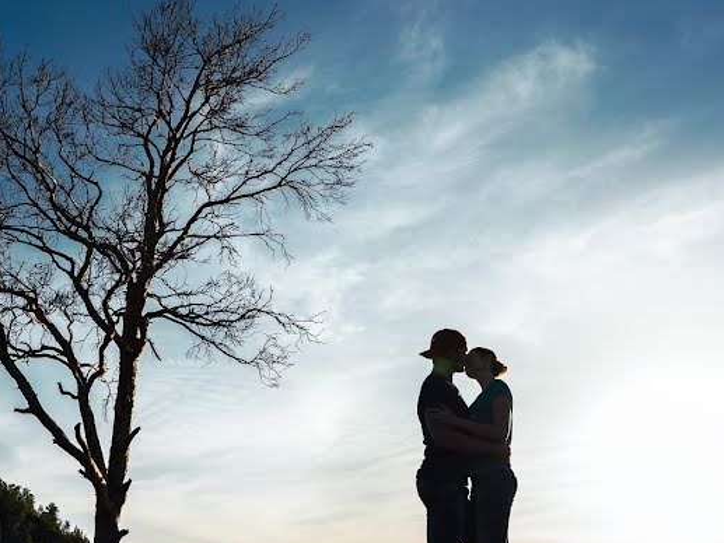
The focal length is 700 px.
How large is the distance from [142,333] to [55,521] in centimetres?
6412

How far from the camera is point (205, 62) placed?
11895mm

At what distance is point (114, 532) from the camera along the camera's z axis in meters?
9.54

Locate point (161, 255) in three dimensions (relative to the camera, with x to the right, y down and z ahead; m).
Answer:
(-3.26, -0.25, 11.18)

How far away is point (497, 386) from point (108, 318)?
271 inches

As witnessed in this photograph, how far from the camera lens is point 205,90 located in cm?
1193

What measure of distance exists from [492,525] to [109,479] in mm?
6303

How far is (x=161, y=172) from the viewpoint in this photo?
11.6 m

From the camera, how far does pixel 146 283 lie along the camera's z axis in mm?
10951

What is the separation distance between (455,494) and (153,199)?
7.70m

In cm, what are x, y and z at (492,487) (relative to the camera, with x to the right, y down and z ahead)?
(104, 176, 568)

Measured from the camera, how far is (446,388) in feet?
19.3

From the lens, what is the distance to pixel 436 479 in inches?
226

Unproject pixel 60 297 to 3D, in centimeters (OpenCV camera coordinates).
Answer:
(-474, 41, 1063)

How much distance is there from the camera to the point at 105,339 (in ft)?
35.3

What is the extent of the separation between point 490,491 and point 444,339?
1.31 m

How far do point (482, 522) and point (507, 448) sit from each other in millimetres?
636

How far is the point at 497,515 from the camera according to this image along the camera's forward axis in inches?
223
